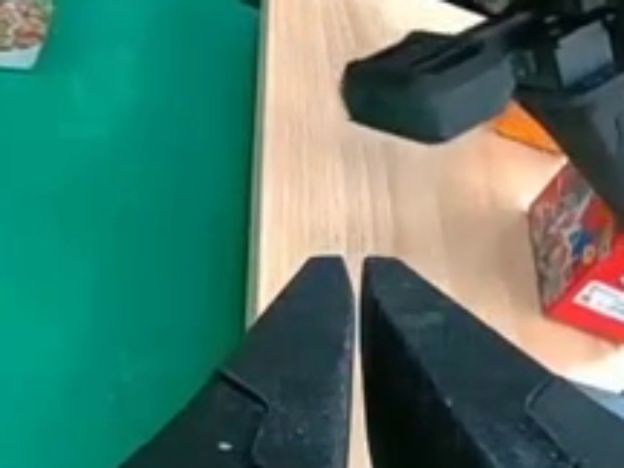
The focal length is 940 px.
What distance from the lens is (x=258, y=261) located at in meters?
0.37

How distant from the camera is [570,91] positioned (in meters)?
0.30

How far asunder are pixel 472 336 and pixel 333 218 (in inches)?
12.46

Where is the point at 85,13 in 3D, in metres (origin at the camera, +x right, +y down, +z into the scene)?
(-0.123, -0.120, 0.499)

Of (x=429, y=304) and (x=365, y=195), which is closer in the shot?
(x=429, y=304)

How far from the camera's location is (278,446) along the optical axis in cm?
6.6

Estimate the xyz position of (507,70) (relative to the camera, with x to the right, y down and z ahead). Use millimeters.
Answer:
(59, -50, 285)

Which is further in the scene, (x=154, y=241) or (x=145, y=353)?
(x=154, y=241)

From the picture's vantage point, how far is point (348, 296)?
0.312 ft

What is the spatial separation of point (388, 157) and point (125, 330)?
5.94 inches

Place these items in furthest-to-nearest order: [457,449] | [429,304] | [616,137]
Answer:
[616,137]
[429,304]
[457,449]

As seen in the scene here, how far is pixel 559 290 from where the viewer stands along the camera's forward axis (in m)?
0.41

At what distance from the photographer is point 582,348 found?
16.18 inches

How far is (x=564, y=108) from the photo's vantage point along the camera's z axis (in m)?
0.31

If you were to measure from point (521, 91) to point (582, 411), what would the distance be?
0.26 m

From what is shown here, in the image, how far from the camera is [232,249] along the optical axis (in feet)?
1.40

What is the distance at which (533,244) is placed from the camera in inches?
17.57

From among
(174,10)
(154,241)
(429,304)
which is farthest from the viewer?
(174,10)

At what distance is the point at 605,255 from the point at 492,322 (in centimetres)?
5.3

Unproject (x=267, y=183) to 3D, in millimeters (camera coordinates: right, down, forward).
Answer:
(-19, -22, 399)

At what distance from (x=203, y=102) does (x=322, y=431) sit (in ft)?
1.42

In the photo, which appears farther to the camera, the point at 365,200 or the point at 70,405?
the point at 365,200

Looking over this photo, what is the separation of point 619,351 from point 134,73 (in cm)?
26.9
